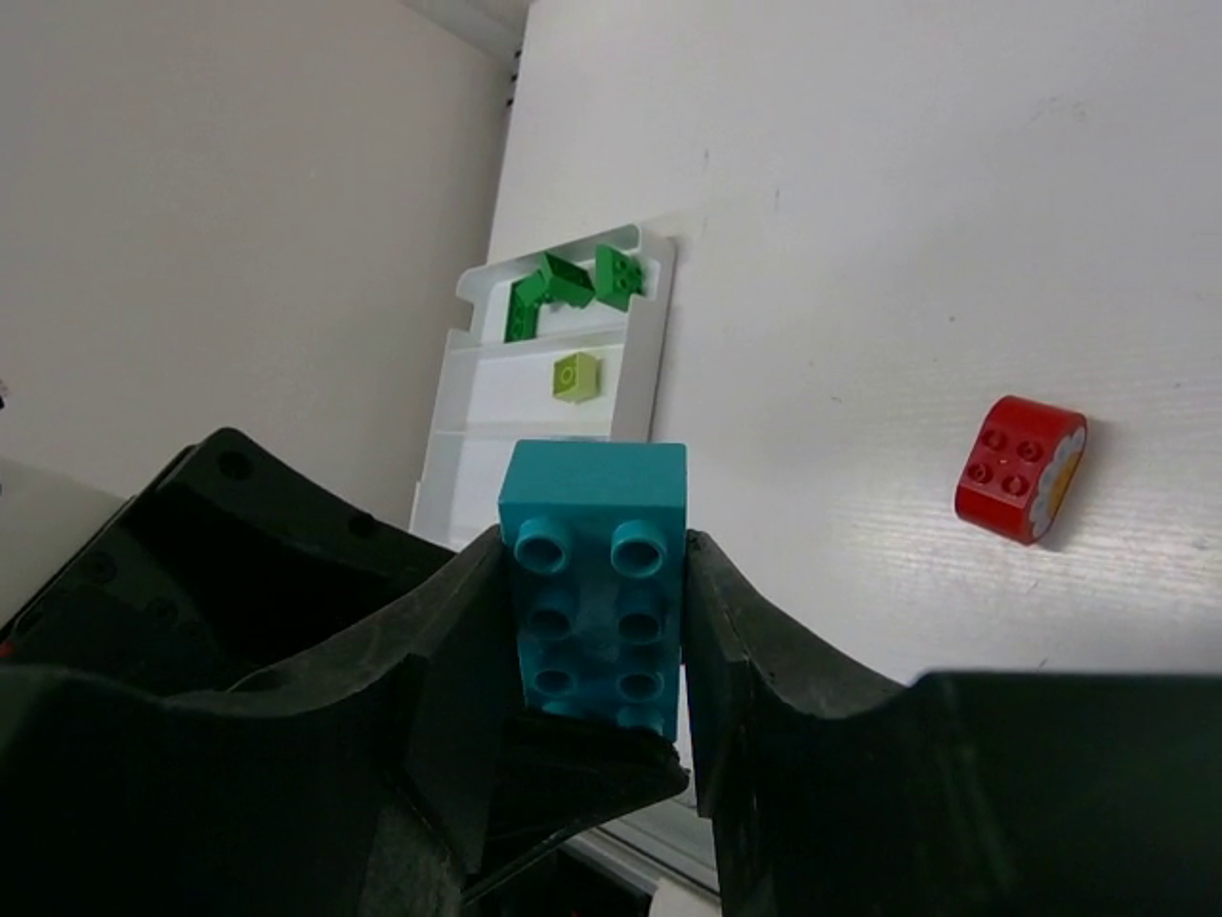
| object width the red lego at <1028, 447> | 4.6 cm |
